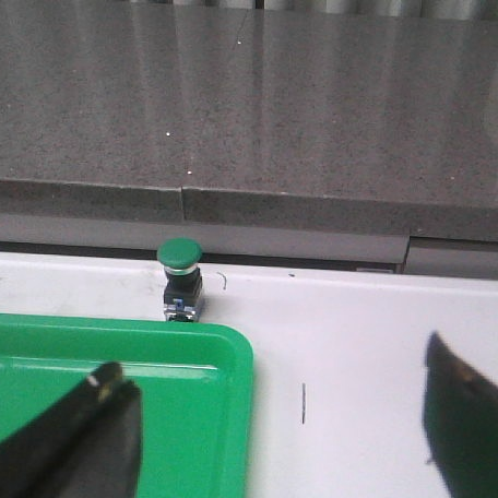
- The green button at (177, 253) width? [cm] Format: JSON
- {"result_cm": 3.7}
